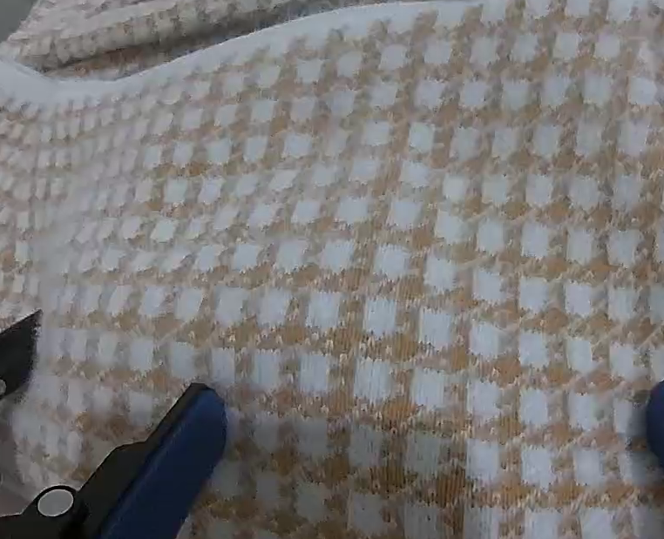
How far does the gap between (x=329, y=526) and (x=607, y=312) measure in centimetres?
7.5

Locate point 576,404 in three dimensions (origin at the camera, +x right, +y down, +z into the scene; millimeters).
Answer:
(48, 28, 97)

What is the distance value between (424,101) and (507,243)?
0.041 m

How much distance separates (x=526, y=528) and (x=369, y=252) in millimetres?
66

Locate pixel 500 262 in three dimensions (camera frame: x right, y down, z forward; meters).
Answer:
(0.036, -0.001, 0.110)

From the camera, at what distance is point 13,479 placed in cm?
15.0

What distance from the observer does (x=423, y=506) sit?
0.096 meters

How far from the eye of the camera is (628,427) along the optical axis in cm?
9.4

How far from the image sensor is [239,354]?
4.56 inches

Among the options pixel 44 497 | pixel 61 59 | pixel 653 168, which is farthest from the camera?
pixel 61 59

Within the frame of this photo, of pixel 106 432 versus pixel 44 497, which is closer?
pixel 44 497

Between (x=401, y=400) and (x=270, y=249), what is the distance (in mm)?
46

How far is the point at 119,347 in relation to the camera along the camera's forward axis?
0.434 feet

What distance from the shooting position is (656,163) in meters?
0.104

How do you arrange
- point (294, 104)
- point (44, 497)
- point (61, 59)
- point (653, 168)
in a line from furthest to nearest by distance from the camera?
point (61, 59) > point (294, 104) > point (653, 168) > point (44, 497)

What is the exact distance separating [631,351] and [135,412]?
0.117 meters

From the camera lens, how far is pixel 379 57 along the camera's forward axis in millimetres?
130

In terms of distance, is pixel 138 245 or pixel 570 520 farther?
pixel 138 245

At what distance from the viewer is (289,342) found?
4.39 inches

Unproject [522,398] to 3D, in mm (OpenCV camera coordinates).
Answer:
(37, 26, 99)

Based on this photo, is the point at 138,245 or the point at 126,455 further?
the point at 138,245

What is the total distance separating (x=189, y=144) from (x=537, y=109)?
0.097 m

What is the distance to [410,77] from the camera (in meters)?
0.127
